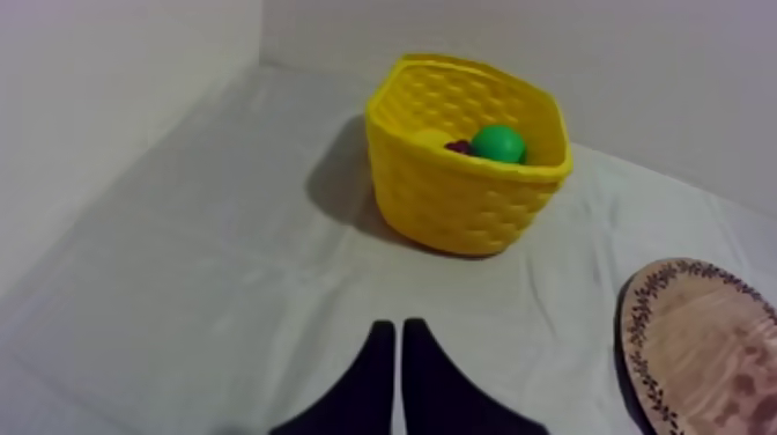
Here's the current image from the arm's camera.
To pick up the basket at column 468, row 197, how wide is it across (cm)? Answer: ~17.2 cm.
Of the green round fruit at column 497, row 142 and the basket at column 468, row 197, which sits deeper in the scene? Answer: The green round fruit.
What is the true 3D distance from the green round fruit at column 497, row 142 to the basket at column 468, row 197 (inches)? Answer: ~5.2 in.
